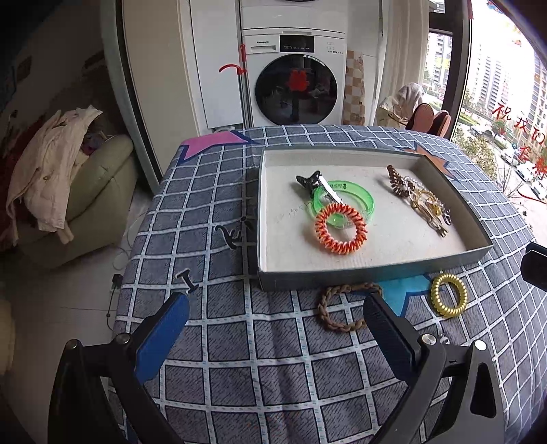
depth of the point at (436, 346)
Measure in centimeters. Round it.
6cm.
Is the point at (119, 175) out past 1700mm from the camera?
Nope.
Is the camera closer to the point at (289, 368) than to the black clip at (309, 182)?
Yep.
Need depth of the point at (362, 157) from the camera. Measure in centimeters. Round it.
30cm.
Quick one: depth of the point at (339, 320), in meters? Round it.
0.16m.
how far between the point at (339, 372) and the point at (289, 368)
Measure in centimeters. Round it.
4cm.
